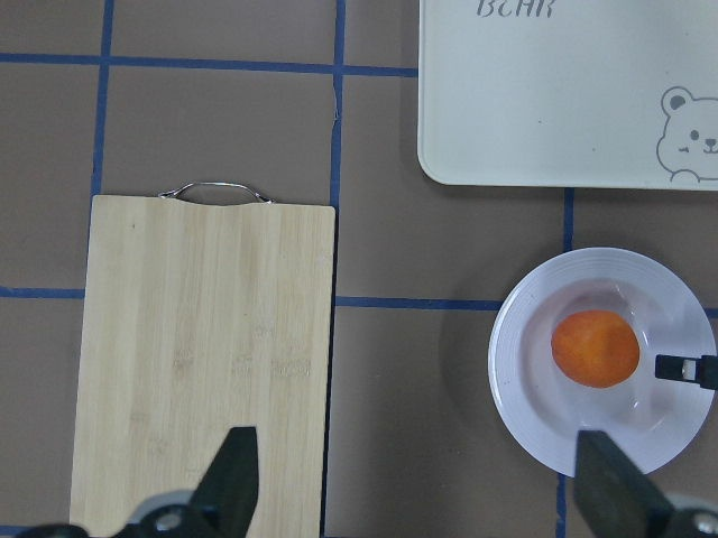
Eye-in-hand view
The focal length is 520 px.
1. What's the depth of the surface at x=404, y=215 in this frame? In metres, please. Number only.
0.531
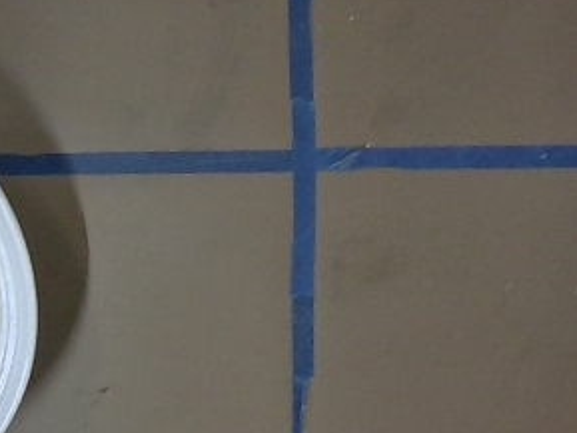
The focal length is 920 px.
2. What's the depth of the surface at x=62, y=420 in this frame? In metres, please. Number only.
0.434
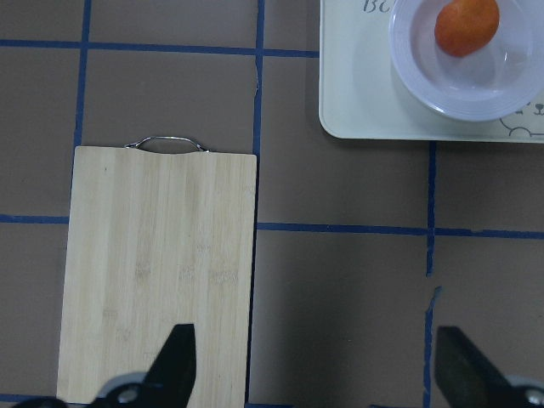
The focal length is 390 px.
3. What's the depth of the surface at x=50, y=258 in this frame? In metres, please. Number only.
0.524
